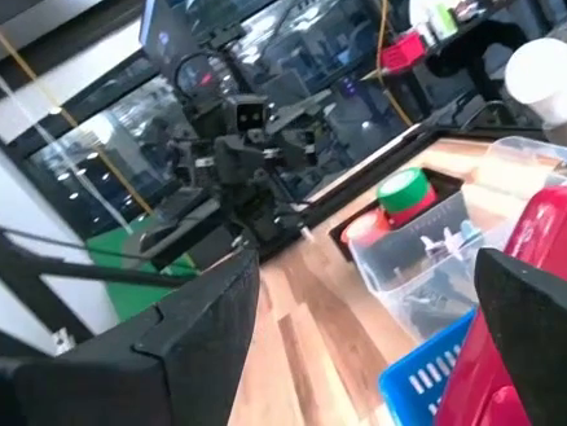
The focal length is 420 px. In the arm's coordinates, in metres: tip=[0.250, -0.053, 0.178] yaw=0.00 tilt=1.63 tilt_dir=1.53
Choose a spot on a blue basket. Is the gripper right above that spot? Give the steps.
Blue basket: pixel (413, 380)
Going straight down, the gripper lands: below the picture
Gap right in the picture ~ -0.043 m
Gap up in the picture ~ 0.128 m
Picture right, in the arm's axes = (cos(yaw), sin(yaw)) = (cos(0.00), sin(0.00)) = (1.000, 0.000)
Picture up, in the arm's axes = (-sin(yaw), cos(yaw)) = (0.000, 1.000)
Move = gap right * picture right + gap up * picture up = -0.043 * (1.000, 0.000) + 0.128 * (0.000, 1.000) = (-0.043, 0.128) m
New position = tip + move = (0.250, -0.053) + (-0.043, 0.128) = (0.207, 0.075) m
Distance to move = sqrt((-0.043)**2 + 0.128**2) = 0.135 m
Lined up (within 0.02 m)? 0.135 >= 0.02, so no
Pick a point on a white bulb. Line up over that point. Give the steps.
White bulb: pixel (543, 65)
Going straight down, the gripper lands: below the picture
Gap right in the picture ~ 0.170 m
Gap up in the picture ~ 0.279 m
Picture right, in the arm's axes = (cos(yaw), sin(yaw)) = (cos(0.00), sin(0.00)) = (1.000, 0.000)
Picture up, in the arm's axes = (-sin(yaw), cos(yaw)) = (0.000, 1.000)
Move = gap right * picture right + gap up * picture up = 0.170 * (1.000, 0.000) + 0.279 * (0.000, 1.000) = (0.170, 0.279) m
New position = tip + move = (0.250, -0.053) + (0.170, 0.279) = (0.420, 0.226) m
Distance to move = sqrt(0.170**2 + 0.279**2) = 0.327 m
Lined up before the move (within 0.02 m)? 0.327 >= 0.02, so no
